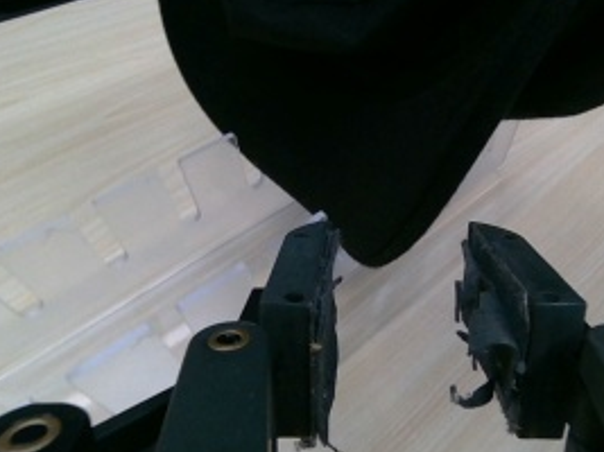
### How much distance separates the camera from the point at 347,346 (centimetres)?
About 23.6 centimetres from the camera.

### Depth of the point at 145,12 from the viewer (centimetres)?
Somewhere near 45.2 centimetres.

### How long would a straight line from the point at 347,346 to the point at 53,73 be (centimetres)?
I'd say 31.0 centimetres.

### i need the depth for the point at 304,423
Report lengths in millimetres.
78 millimetres from the camera.

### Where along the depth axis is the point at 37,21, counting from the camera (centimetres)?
Roughly 44.2 centimetres from the viewpoint.

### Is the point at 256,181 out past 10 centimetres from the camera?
yes

